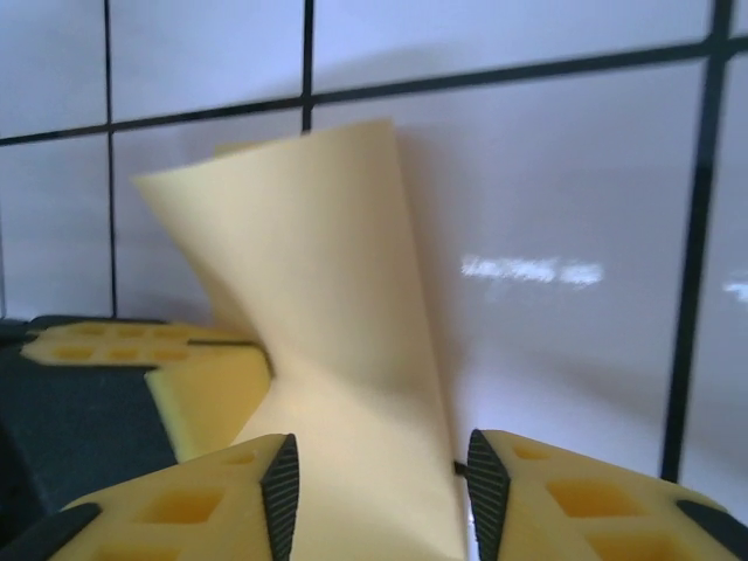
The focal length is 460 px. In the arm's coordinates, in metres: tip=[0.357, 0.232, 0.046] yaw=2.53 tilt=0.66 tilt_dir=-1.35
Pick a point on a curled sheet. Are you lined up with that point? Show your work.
Curled sheet: pixel (340, 304)
Spot straight below the gripper: (447, 409)
Offset right in the image ≈ -0.030 m
Offset up in the image ≈ 0.028 m
Image right, in the arm's axes = (cos(yaw), sin(yaw)) = (cos(2.53), sin(2.53)) = (-0.819, 0.574)
Image up, in the arm's axes = (-sin(yaw), cos(yaw)) = (-0.574, -0.819)
Move = offset right · image right + offset up · image up = -0.030 · (-0.819, 0.574) + 0.028 · (-0.574, -0.819) = (0.008, -0.040) m
Goal = tip + move = (0.357, 0.232) + (0.008, -0.040) = (0.365, 0.192) m
Length of the move = √(0.008² + (-0.040)²) = 0.041 m
Lined up (within 0.02 m)? 0.041 ≥ 0.02, so no
